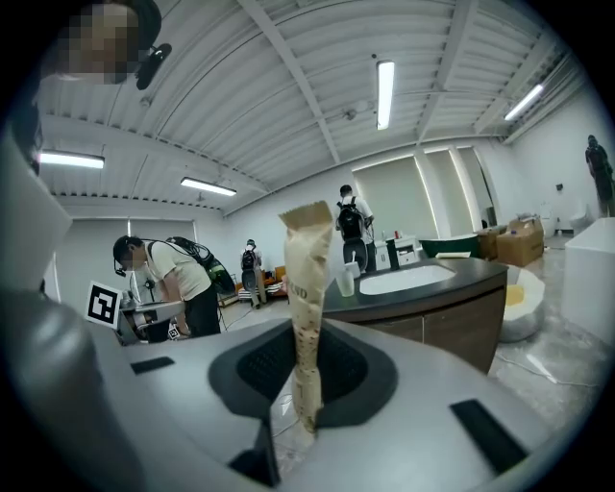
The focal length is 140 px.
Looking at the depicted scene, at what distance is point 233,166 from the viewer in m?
2.34

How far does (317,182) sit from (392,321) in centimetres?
349.2

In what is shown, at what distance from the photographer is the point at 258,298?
127.52 inches

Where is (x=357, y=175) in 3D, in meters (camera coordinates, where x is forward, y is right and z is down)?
(3.131, 1.149, -1.672)

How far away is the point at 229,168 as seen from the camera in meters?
2.33

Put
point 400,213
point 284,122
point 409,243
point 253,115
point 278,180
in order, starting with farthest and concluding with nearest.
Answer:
1. point 278,180
2. point 400,213
3. point 409,243
4. point 284,122
5. point 253,115

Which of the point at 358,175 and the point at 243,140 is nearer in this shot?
the point at 243,140

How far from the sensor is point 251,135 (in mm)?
1848

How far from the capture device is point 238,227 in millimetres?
4228

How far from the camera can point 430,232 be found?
2.71 m

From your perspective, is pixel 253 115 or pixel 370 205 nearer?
pixel 253 115

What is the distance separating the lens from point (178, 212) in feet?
9.66

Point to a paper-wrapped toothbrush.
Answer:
(305, 287)

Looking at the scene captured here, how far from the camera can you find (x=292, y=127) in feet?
6.25

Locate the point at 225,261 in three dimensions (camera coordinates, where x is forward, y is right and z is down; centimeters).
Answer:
(412.8, -261.0, 49.3)

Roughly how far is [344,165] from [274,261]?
3070mm

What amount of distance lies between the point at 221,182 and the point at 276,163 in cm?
130.0

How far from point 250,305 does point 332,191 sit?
3.36 m
